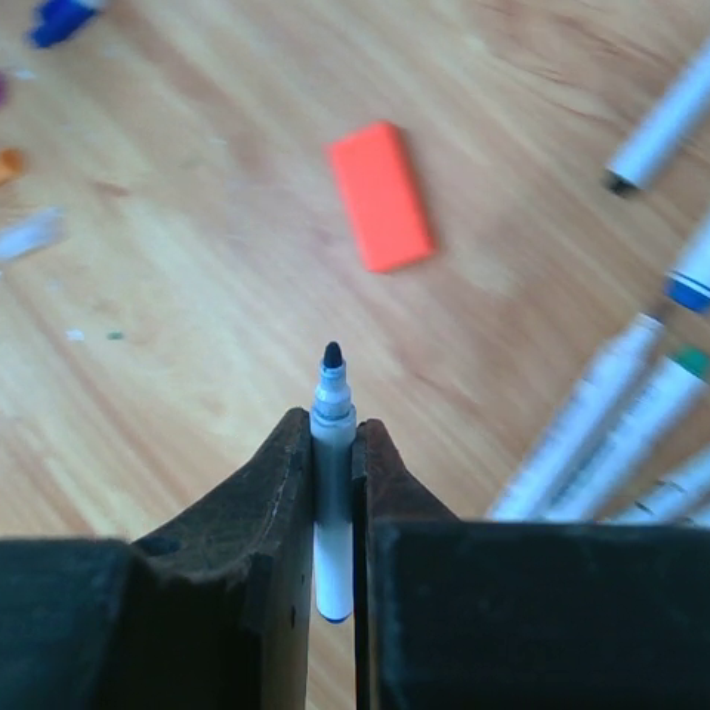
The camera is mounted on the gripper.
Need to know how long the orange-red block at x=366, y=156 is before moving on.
0.051 metres
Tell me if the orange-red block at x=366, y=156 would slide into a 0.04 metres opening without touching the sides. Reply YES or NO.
YES
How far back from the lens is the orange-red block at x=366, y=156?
0.230 metres
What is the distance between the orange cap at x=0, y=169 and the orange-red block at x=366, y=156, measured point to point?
0.189 metres
